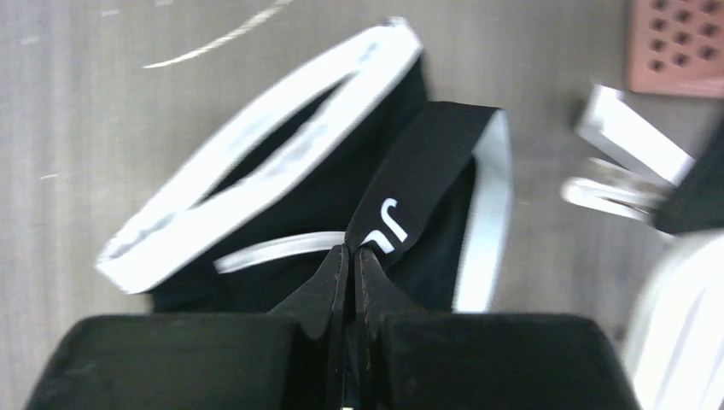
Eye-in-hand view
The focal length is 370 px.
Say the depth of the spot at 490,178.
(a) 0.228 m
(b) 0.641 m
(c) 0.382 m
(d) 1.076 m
(a) 0.228 m
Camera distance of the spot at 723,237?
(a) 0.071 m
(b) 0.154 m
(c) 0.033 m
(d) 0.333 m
(b) 0.154 m
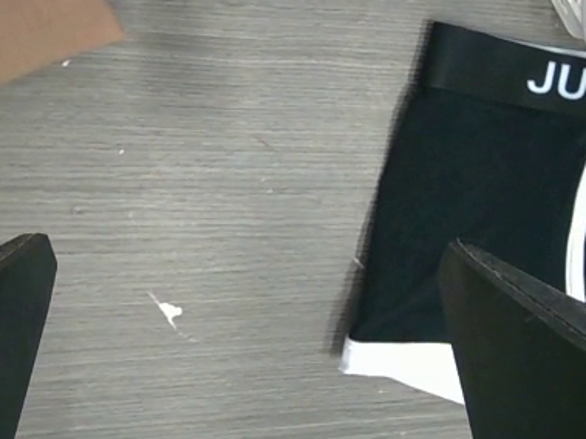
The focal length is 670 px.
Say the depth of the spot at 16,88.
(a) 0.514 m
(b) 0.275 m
(b) 0.275 m
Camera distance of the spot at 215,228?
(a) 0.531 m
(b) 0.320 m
(b) 0.320 m
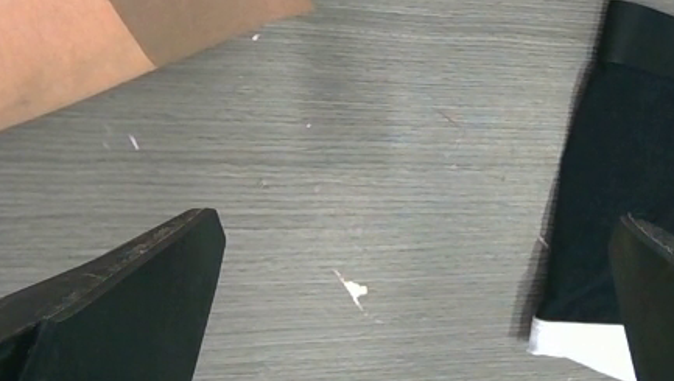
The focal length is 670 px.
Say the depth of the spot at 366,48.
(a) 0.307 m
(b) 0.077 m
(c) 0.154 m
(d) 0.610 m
(a) 0.307 m
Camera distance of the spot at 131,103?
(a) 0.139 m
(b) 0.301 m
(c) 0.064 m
(b) 0.301 m
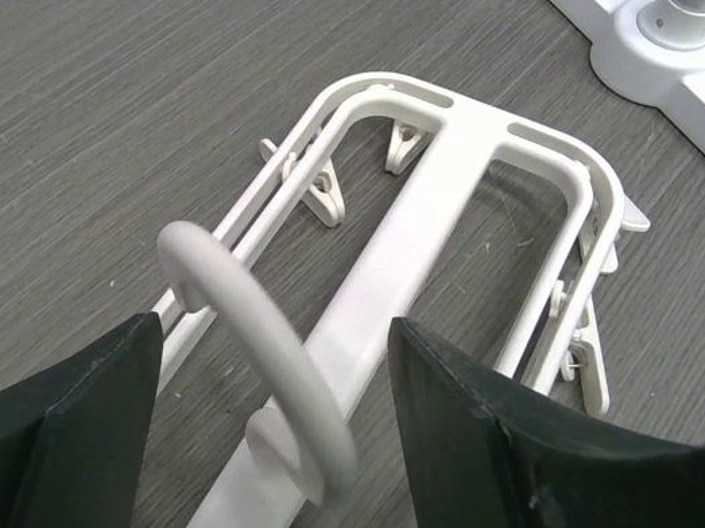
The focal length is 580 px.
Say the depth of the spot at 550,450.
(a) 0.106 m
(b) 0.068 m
(b) 0.068 m
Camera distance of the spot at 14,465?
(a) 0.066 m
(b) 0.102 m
(a) 0.066 m
